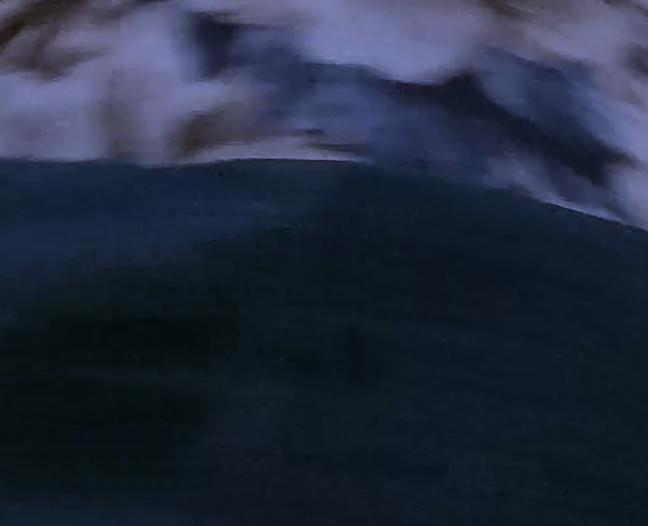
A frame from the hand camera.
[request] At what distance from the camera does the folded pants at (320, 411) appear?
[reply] 180 mm
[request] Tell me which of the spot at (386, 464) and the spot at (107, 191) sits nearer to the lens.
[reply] the spot at (386, 464)
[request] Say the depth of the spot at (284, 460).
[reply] 175 mm
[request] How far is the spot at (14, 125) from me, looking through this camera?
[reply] 227 mm
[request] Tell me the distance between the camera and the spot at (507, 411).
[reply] 180 mm
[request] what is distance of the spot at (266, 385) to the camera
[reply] 183 mm
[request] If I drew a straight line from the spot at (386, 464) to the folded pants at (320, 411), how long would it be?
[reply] 26 mm
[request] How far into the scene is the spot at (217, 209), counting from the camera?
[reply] 198 mm
